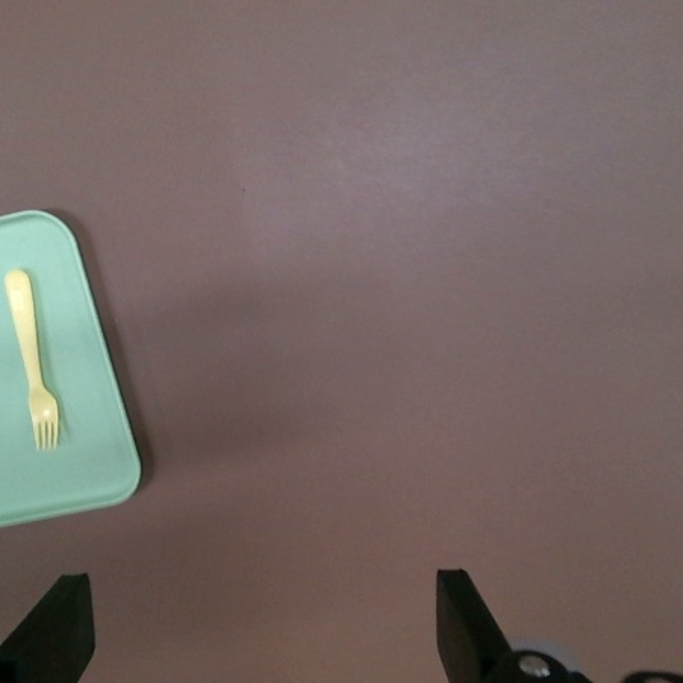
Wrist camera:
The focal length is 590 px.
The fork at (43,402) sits 417 millimeters from the gripper's fingertips.
